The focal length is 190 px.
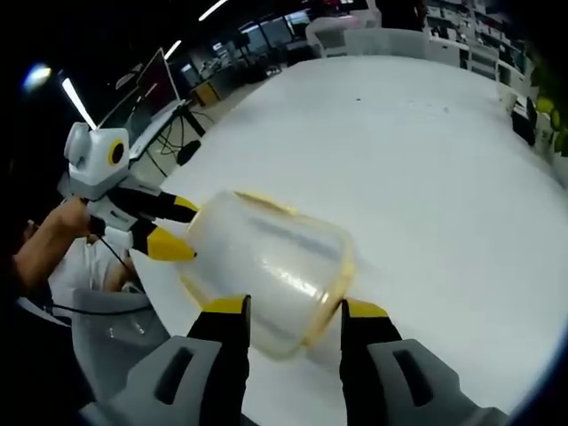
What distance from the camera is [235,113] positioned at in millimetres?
575

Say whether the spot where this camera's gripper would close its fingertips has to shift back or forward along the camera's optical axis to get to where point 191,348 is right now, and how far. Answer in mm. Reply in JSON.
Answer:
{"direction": "back", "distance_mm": 78}

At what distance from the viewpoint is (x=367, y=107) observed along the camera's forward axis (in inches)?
12.79

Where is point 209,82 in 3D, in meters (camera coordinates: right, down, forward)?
(-2.086, -3.406, 3.579)

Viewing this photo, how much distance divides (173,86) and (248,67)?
179.82 inches

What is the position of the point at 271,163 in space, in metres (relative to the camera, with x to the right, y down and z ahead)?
(-0.036, -0.092, 0.322)

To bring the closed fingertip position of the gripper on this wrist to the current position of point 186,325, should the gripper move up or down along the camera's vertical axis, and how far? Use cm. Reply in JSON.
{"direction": "down", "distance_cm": 10.4}

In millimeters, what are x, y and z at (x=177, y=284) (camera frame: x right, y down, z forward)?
(-190, 114, 255)

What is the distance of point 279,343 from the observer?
138mm

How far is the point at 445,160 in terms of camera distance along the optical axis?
20.0cm

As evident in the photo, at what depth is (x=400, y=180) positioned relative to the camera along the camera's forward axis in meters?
0.214

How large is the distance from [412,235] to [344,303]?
0.130 m

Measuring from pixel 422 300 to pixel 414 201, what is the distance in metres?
0.115

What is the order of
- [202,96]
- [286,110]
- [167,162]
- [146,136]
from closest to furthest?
1. [286,110]
2. [146,136]
3. [167,162]
4. [202,96]

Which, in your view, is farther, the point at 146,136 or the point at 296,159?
the point at 146,136

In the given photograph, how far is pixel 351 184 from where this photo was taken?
23.8 cm

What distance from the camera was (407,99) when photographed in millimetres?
304

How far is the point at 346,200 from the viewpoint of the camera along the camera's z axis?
0.748 ft

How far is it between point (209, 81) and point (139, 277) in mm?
5141

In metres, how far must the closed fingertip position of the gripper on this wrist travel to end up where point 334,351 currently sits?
0.082

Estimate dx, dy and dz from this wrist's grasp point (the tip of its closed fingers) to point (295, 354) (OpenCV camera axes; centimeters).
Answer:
(-0.7, 8.5, 2.5)

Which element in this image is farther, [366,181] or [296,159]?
[296,159]

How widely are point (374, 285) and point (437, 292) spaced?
0.071 metres

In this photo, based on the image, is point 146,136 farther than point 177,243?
Yes

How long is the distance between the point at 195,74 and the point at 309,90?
563.2 cm

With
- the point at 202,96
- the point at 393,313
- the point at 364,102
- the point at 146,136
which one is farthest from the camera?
the point at 202,96

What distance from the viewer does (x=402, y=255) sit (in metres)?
0.168
